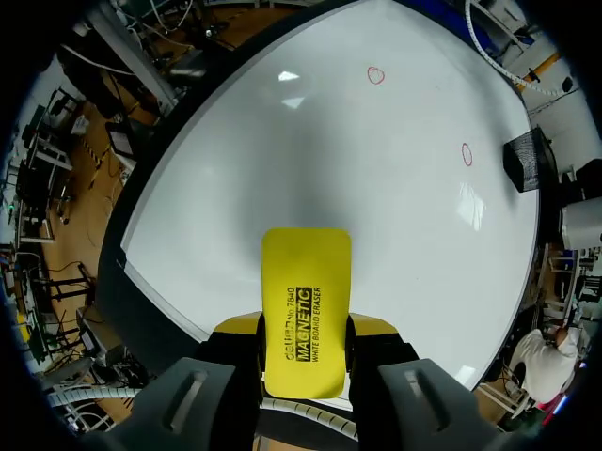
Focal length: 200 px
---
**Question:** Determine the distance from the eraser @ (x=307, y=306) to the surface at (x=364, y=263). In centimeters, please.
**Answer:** ~10.0 centimeters

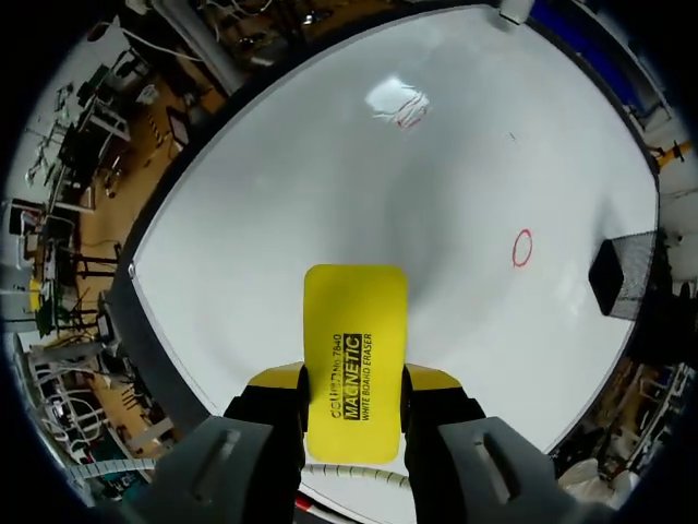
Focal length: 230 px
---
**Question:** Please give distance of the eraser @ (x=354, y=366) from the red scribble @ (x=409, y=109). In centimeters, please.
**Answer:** Roughly 21.9 centimeters.

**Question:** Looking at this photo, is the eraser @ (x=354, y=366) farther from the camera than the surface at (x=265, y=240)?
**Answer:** nope

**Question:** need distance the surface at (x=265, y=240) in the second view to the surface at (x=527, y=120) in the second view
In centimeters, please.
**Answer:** Roughly 31.0 centimeters.

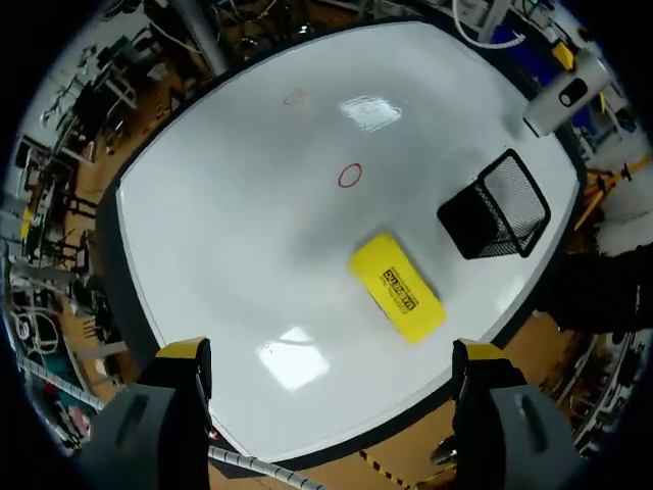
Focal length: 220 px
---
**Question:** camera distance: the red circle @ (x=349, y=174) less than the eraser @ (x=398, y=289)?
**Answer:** nope

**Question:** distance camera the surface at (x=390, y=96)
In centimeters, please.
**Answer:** 25.3 centimeters.

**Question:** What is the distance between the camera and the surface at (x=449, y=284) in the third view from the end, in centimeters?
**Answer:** About 17.6 centimeters from the camera.

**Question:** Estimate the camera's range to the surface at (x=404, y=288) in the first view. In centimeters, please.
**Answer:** Its depth is about 17.4 centimeters.

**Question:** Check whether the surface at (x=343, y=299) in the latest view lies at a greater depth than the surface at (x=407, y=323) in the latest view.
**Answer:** yep

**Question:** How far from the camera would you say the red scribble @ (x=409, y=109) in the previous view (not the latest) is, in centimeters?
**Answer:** The camera is 18.0 centimeters from the red scribble @ (x=409, y=109) in the previous view (not the latest).

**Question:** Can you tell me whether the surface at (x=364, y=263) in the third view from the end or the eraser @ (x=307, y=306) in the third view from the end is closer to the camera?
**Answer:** Should be the eraser @ (x=307, y=306) in the third view from the end.

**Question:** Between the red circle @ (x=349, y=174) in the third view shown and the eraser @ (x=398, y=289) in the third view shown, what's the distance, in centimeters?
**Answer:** approx 14.0 centimeters

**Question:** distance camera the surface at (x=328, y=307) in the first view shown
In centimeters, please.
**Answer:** Roughly 9.1 centimeters from the viewpoint.

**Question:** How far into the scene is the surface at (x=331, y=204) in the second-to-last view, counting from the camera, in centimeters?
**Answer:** I'd say 18.4 centimeters.

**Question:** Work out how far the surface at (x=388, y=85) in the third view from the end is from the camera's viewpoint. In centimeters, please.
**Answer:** The camera is 19.0 centimeters from the surface at (x=388, y=85) in the third view from the end.

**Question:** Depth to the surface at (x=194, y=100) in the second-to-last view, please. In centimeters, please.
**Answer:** Roughly 92.0 centimeters.

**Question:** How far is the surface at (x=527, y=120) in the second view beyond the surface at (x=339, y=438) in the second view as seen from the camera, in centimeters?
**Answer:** Looks like 8.2 centimeters.

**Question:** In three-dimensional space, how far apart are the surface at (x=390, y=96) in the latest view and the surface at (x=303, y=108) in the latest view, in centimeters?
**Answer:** ~13.0 centimeters

